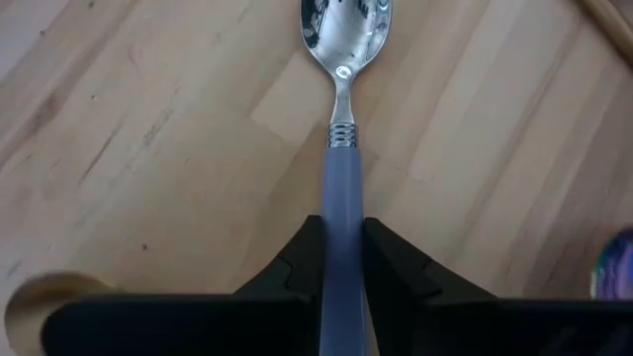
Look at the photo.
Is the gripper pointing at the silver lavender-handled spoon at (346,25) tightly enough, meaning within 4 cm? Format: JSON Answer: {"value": false}
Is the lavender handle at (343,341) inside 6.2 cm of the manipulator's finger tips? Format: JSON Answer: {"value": true}
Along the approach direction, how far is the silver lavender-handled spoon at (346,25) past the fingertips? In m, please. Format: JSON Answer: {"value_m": 0.017}
